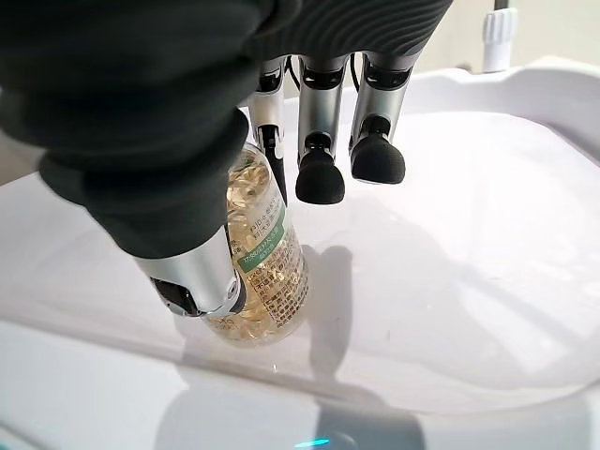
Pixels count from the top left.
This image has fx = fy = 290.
> what depth is the medicine bottle @ (258, 272) at
I need it in cm.
9.7 cm
> what depth is the surface at (195, 152) at
I need it in cm.
4.0 cm
> what depth is the surface at (179, 297) at
I need it in cm.
6.3 cm
> what depth is the surface at (218, 142) at
I need it in cm.
4.2 cm
